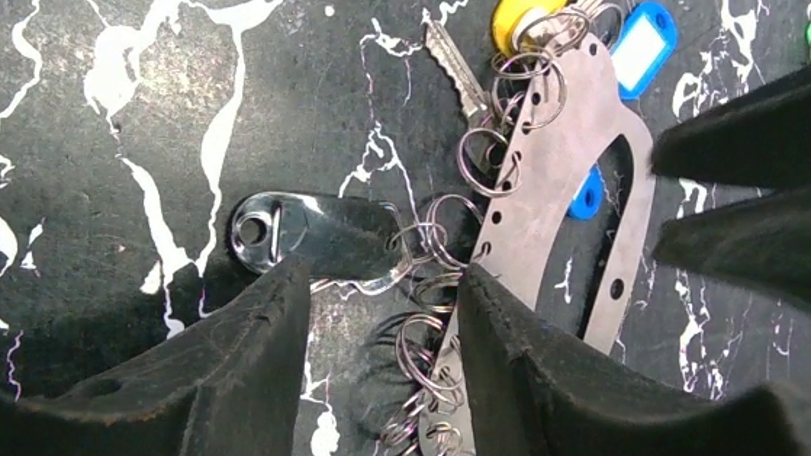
If the gripper moves 3 cm forward, will its fingertips overshoot the black-headed key @ column 311, row 234? Return a boolean. true
Is your hand currently to the right of the blue-headed key @ column 644, row 48? Return a boolean. false
Is the blue-headed key @ column 644, row 48 on the right-hand or left-hand side of the black-headed key @ column 311, row 234 in this picture? right
Quick one: in the image, is the black-headed key @ column 311, row 234 down or up from the blue-headed key @ column 644, row 48? down
Will moving the gripper forward by 6 cm overshoot the blue-headed key @ column 644, row 48 at the fingertips? Return a boolean. false
